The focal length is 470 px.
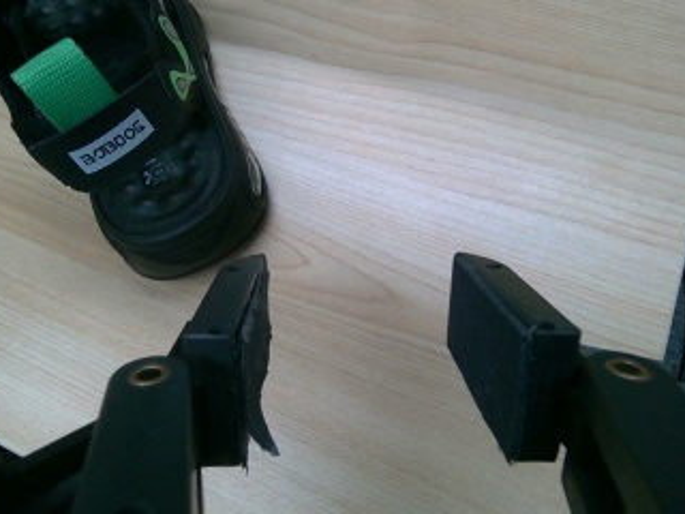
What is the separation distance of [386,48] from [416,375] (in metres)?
0.158

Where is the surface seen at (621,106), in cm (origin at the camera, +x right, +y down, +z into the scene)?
(12.4, -6.7, 21.2)

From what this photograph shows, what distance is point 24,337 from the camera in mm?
201

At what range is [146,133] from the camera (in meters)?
0.143

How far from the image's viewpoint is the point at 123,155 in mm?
142

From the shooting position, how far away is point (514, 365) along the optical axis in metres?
0.075

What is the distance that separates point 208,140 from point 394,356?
0.115 m

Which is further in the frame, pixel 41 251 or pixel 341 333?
pixel 41 251

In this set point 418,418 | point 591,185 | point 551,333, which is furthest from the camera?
point 591,185

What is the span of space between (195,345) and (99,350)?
0.499ft

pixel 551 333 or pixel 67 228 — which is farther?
pixel 67 228

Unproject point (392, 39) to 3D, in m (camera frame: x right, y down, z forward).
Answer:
(0.025, -0.109, 0.233)

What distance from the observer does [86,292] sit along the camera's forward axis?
0.205 metres

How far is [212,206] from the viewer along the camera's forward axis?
17.8 cm

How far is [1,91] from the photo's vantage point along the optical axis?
156mm

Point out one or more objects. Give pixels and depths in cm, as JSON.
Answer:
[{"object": "matching sandal", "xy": [135, 140], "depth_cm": 14.2}]

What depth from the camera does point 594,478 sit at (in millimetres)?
67

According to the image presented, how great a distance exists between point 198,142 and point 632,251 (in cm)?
18.1
